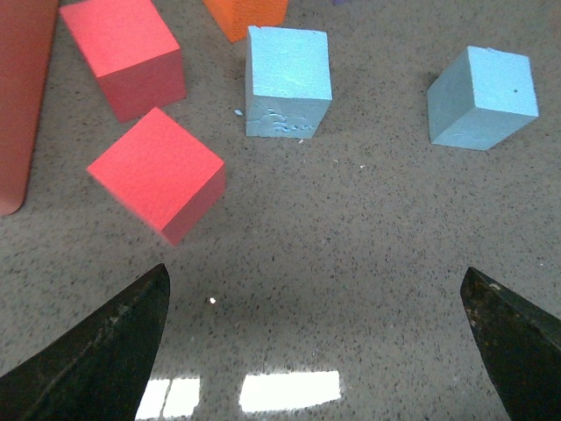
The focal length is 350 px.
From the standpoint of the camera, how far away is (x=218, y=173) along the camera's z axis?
0.740 feet

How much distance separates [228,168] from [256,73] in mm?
78

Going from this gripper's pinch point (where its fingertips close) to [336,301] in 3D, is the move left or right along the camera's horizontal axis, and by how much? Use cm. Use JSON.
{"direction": "right", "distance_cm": 3.3}

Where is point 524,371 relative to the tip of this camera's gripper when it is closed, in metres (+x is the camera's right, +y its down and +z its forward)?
(0.045, 0.017, -0.024)

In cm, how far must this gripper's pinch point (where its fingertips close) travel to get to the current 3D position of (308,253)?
17.5

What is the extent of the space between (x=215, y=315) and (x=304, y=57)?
19.8 cm

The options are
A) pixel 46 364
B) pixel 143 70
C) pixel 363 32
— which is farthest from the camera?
pixel 363 32

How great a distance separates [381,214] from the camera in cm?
29.8

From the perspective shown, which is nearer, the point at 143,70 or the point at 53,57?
the point at 143,70

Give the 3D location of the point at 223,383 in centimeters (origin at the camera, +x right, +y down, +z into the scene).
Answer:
(-3.8, 11.5, 23.9)

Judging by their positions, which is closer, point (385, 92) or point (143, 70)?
point (143, 70)

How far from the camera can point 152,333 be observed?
0.089m

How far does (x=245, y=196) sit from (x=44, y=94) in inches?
7.02

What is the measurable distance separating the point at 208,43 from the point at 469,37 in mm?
283

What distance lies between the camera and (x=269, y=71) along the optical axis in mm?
245

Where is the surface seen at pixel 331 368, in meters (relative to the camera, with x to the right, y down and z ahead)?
(0.038, 0.112, 0.255)

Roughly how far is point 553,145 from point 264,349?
35.0 centimetres

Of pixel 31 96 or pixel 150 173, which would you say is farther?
pixel 31 96

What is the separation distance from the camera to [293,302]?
26.4 centimetres

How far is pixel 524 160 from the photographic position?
1.124 feet

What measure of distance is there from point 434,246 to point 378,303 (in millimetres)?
74

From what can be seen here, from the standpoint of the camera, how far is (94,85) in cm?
28.3

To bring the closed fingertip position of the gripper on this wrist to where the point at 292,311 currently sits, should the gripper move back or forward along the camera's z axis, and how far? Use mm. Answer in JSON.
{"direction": "forward", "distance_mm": 160}

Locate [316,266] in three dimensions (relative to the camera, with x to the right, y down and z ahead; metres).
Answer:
(0.029, 0.039, 0.275)

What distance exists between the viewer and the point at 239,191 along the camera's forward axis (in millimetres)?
280

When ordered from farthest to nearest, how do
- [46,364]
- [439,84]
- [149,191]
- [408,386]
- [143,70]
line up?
[439,84] > [408,386] > [143,70] > [149,191] > [46,364]

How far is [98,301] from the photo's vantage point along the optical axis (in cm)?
23.9
